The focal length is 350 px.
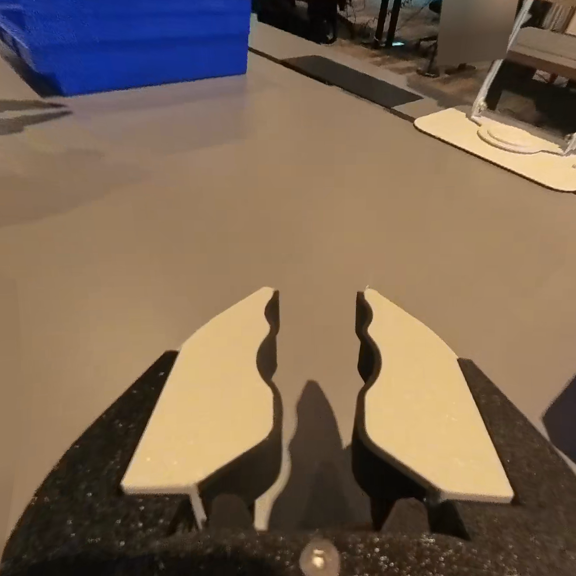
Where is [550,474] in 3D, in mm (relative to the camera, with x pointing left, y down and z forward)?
(-48, 34, 58)

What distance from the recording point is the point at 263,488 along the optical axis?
7.4 cm

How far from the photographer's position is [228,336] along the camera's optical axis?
3.85 inches

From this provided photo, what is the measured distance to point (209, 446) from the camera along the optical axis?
0.221 ft

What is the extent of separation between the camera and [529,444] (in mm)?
63

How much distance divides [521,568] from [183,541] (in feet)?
0.161

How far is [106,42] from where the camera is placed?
462mm

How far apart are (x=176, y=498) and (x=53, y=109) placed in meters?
0.513

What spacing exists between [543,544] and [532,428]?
0.024m

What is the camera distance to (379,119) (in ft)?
1.644

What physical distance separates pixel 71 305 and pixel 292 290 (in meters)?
0.141

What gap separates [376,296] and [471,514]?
0.071 m

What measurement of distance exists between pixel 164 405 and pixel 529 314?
26.7 centimetres

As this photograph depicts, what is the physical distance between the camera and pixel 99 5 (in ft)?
1.431

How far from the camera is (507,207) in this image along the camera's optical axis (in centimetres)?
35.4

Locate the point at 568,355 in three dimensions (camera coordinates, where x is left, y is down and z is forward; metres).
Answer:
(-0.190, 0.047, 0.219)

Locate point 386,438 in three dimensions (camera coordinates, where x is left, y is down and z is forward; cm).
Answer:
(-2.0, 3.0, 6.6)

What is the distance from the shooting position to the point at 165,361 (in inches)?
3.57
